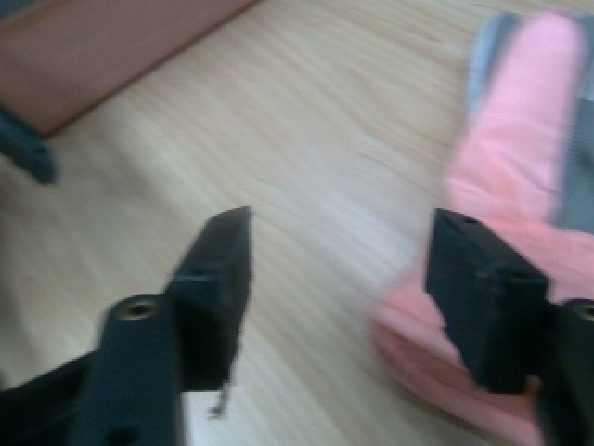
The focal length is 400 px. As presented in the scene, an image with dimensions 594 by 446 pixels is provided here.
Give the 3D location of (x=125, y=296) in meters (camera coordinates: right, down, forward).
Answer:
(-0.086, 0.037, 0.202)

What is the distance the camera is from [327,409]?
162mm

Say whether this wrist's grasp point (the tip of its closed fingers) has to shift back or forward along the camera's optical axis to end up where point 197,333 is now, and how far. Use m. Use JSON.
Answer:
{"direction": "back", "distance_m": 0.039}

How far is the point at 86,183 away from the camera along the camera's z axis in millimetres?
245

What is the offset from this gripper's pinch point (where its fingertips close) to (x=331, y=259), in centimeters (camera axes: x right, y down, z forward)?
(0.7, 1.1, 8.4)

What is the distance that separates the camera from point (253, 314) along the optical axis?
18.7cm

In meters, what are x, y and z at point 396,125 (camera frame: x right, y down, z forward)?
(0.058, -0.057, 0.233)

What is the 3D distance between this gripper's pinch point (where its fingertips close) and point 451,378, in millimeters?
71

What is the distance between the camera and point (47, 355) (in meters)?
0.191

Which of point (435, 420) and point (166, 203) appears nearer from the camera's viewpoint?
point (435, 420)

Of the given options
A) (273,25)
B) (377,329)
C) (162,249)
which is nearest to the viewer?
(377,329)

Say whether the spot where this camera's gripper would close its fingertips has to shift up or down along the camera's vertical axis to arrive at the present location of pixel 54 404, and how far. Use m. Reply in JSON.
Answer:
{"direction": "down", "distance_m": 0.021}

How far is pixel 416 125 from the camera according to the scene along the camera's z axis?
0.231 meters

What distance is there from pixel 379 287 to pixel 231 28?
0.230 m

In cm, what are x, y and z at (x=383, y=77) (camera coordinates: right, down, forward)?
(5.5, -9.3, 25.6)

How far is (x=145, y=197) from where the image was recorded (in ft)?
0.762

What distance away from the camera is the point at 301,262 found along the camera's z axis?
197mm

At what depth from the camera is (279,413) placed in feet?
0.539

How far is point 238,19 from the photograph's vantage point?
30.9 centimetres

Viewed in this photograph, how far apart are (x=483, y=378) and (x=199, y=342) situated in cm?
5.4

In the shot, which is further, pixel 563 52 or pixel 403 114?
pixel 403 114

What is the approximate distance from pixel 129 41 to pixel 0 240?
14.6cm

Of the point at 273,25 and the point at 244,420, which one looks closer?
the point at 244,420

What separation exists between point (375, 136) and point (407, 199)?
46mm

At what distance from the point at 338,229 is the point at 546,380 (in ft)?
0.453

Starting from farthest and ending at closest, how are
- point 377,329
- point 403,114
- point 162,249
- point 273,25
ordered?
1. point 273,25
2. point 403,114
3. point 162,249
4. point 377,329

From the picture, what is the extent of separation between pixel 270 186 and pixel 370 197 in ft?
0.181
